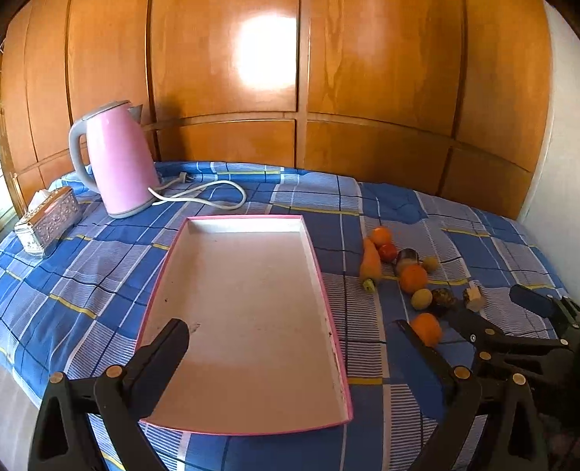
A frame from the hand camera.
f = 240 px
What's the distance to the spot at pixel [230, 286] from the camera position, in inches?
About 11.1 in.
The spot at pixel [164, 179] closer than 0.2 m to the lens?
No.
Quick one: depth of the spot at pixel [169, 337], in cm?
About 8.2 cm.
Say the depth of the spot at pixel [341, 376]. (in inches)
About 6.6 in.
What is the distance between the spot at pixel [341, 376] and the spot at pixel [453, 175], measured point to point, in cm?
About 59.6 cm.
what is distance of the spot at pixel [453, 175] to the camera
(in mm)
About 513 mm.
